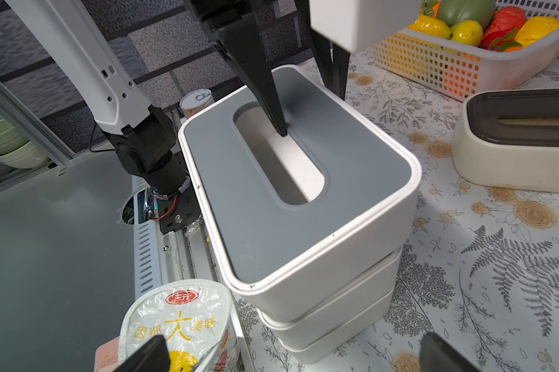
[INFO] side shift to align with the floral cloth located at (524, 277) (metres): right: 0.247
[INFO] fingertips to the floral cloth located at (524, 277) along approach axis (metres): 0.150
